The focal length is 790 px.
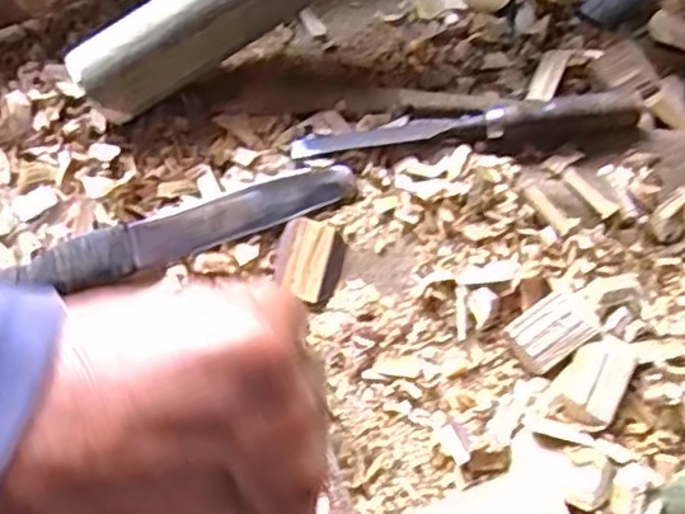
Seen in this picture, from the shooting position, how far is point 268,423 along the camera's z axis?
21.5cm

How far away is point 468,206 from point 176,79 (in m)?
0.217

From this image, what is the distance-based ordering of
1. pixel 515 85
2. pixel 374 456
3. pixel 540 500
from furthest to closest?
pixel 515 85 > pixel 374 456 > pixel 540 500

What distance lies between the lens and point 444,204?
54.3cm

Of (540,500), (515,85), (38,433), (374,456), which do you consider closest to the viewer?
(38,433)

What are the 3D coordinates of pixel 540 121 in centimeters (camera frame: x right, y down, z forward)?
(13.8, -9.4, 54.6)

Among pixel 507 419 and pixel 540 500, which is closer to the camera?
pixel 540 500

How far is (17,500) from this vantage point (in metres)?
0.188

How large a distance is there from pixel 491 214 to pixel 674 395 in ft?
0.551

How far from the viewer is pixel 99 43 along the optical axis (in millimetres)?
535

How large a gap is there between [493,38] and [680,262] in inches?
8.42

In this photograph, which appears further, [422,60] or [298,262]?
[422,60]

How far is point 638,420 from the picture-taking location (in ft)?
1.679

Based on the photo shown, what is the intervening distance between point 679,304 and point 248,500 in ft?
1.336

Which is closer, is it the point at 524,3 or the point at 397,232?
the point at 397,232

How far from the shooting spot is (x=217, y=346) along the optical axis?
0.708ft

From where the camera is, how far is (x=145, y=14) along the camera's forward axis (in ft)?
1.757

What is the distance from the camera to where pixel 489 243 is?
0.540 metres

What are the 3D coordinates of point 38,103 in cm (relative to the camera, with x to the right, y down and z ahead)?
(-21.2, -10.7, 56.0)

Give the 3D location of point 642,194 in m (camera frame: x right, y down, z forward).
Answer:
(0.207, -0.043, 0.540)

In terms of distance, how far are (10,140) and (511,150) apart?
35.0 centimetres

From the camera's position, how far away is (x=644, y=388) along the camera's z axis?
1.686 feet

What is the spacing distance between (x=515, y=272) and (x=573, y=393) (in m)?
0.088
